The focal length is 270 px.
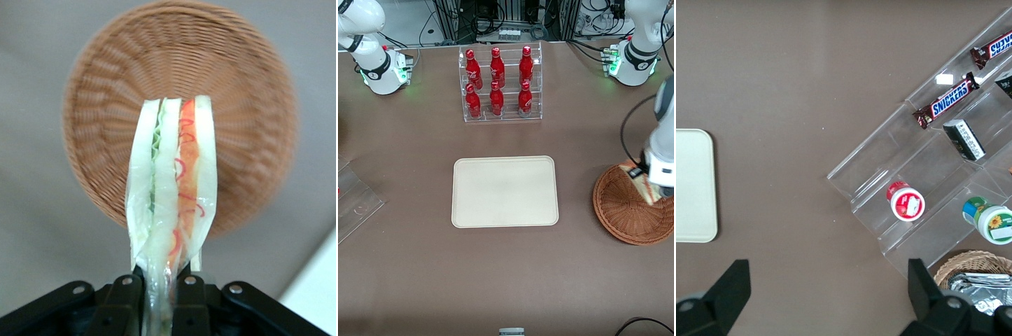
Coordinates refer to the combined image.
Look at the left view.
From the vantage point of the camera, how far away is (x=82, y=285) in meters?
0.113

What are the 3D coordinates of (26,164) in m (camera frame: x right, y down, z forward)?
(-0.225, -0.006, 0.449)

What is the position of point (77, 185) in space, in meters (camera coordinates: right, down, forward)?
(-0.142, 0.028, 0.438)

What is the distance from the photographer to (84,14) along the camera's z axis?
1.263 ft

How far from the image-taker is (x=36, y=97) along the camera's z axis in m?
0.423

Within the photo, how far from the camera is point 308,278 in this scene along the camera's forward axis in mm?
385

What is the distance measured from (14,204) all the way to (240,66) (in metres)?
0.416

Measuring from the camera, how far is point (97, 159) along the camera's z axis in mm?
392

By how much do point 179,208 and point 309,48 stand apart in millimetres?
309

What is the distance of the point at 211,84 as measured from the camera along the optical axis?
0.354 m

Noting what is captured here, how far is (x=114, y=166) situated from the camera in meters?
0.401

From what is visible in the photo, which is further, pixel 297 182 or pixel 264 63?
pixel 297 182

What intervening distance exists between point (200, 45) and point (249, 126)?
12.2 cm

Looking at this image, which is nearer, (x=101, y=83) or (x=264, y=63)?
(x=264, y=63)

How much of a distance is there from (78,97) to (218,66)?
7.34 inches

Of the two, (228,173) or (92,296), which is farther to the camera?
(228,173)

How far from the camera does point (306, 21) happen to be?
32.8cm
